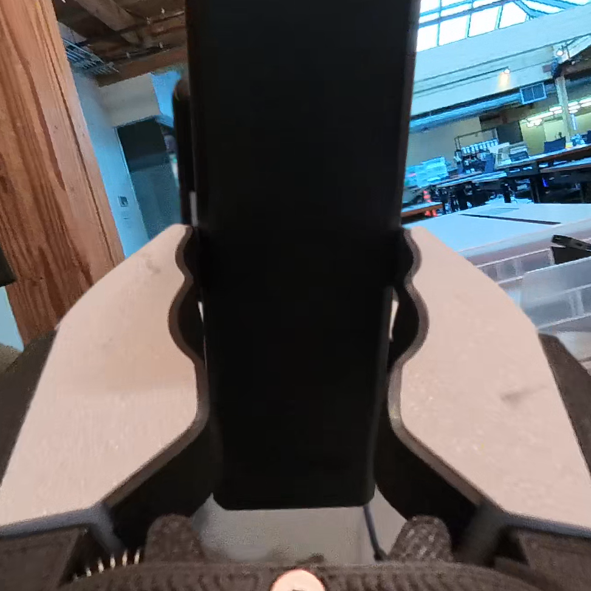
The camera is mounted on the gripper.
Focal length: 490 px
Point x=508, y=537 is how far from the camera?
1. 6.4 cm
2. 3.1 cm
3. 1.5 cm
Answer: 1
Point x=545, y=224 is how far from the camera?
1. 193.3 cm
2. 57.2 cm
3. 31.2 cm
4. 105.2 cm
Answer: 4
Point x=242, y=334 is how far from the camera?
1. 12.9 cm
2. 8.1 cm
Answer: 1
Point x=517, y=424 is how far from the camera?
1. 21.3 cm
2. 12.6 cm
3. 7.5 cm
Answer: 3
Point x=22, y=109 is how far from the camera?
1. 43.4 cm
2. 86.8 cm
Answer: 2
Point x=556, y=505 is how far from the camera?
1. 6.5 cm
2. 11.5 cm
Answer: 1
